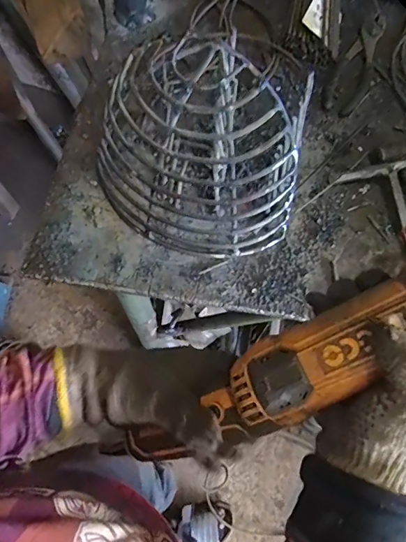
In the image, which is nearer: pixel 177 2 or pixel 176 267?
pixel 176 267

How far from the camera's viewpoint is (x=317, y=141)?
1.764 feet

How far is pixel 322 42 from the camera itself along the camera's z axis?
1.861 feet

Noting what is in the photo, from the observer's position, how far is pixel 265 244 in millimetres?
471

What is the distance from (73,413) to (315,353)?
0.660ft

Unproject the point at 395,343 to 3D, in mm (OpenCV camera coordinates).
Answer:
(115, 43, 246)

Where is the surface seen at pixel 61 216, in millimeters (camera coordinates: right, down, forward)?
(-164, -63, 479)

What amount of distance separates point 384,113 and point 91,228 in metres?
0.411

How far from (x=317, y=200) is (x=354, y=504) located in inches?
13.11

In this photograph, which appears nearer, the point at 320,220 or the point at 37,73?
the point at 320,220

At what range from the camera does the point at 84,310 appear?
4.566 feet

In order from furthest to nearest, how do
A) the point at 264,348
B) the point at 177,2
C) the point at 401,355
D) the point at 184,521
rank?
1. the point at 184,521
2. the point at 177,2
3. the point at 264,348
4. the point at 401,355

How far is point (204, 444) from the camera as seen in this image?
0.293 meters

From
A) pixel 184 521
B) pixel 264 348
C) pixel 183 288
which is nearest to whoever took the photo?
pixel 264 348

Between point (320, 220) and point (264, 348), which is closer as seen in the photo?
point (264, 348)

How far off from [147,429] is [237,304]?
0.154 m

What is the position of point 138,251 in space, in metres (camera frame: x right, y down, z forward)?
(-0.072, -0.022, 0.462)

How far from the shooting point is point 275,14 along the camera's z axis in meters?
0.624

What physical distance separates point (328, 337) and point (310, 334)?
0.014 m

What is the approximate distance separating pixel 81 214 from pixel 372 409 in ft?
1.202

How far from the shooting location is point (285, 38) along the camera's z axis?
576 mm

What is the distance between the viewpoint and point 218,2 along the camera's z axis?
24.43 inches

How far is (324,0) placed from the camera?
1.921 ft
